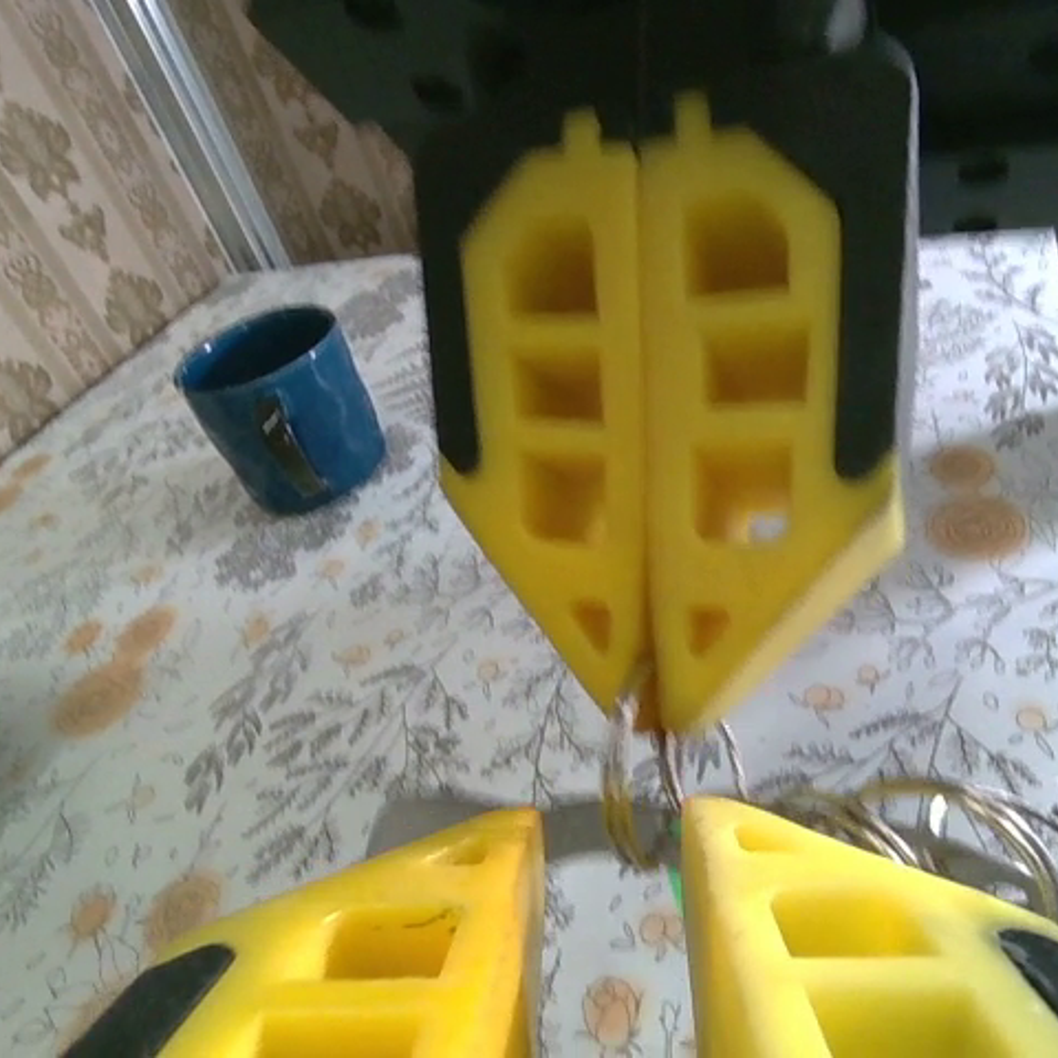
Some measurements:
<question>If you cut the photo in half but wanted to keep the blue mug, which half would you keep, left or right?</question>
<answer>left</answer>
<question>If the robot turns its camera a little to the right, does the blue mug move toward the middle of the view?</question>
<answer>no</answer>
